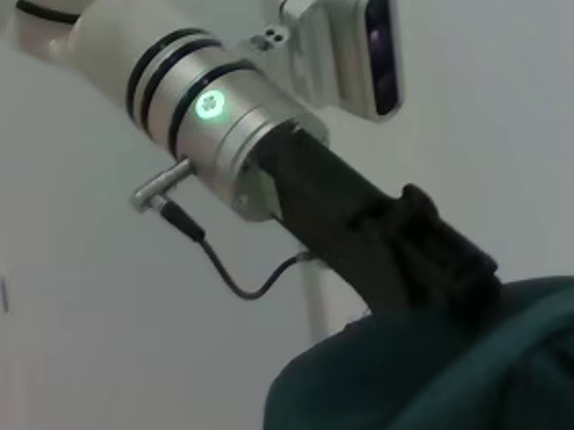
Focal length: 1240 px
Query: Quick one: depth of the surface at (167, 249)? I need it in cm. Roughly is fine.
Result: Looks like 148 cm.
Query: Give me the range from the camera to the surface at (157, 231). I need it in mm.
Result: It's 1480 mm away.
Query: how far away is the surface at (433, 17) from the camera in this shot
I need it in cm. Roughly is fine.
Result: Close to 109 cm.
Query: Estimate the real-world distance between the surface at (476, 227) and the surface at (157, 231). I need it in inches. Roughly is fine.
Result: Just about 20 in.
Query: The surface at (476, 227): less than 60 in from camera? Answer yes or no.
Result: Yes
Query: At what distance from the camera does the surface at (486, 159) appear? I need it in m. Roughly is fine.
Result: The camera is 1.04 m from the surface at (486, 159).
